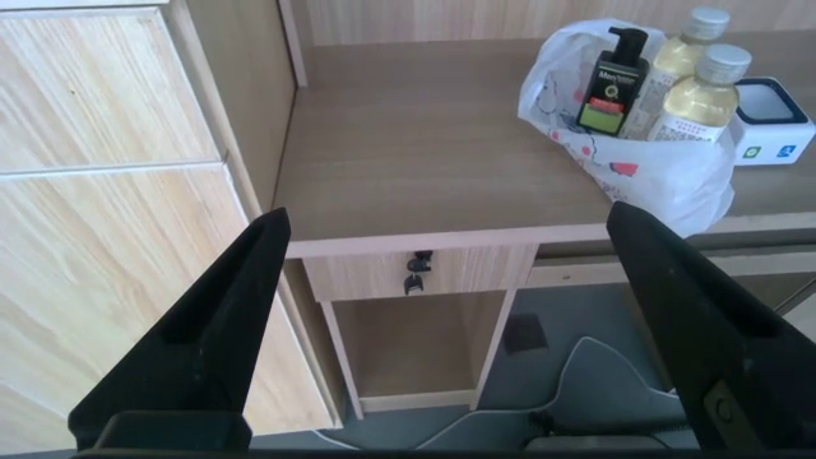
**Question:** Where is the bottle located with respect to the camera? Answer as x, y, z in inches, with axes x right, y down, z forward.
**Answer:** (11.1, -5.1, 15.6)

